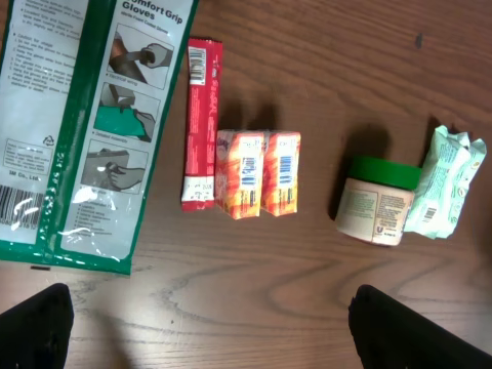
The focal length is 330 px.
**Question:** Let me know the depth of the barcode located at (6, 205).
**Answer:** 10.5 inches

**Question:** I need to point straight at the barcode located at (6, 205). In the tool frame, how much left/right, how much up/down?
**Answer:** 6.4 inches to the left and 2.4 inches down

